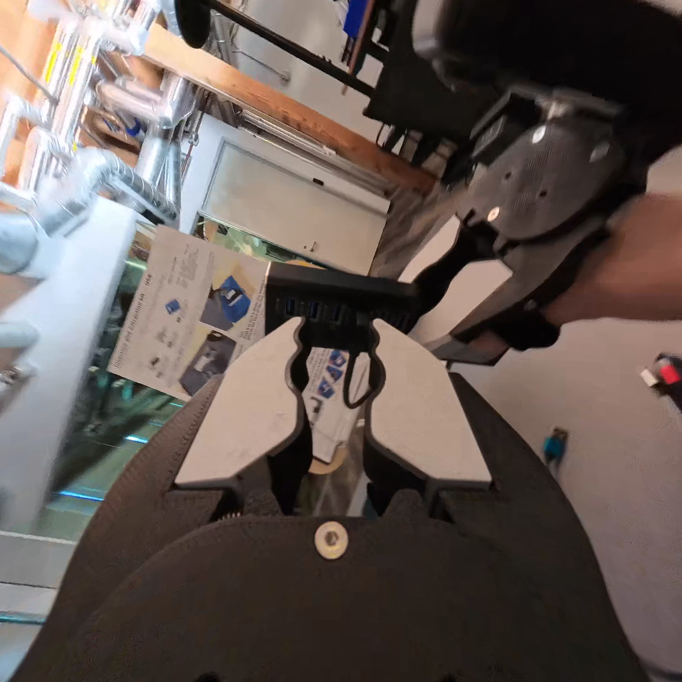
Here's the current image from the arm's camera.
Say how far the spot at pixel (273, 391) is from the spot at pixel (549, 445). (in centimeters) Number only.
31.8
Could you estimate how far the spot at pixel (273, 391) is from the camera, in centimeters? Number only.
8.6
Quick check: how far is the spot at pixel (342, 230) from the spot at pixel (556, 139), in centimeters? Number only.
425.3
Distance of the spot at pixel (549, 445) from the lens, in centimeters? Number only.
28.7
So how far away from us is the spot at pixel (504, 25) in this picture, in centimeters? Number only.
8.5
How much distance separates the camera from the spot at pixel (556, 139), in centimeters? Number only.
13.1
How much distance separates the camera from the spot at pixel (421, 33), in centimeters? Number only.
9.6
